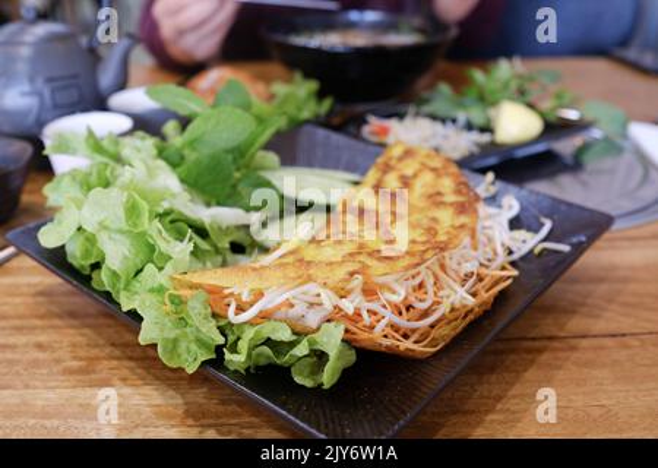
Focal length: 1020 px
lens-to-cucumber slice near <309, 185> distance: 0.703 m
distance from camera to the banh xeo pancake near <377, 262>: 0.559 m
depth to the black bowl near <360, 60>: 0.996 m
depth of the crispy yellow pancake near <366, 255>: 0.564 m
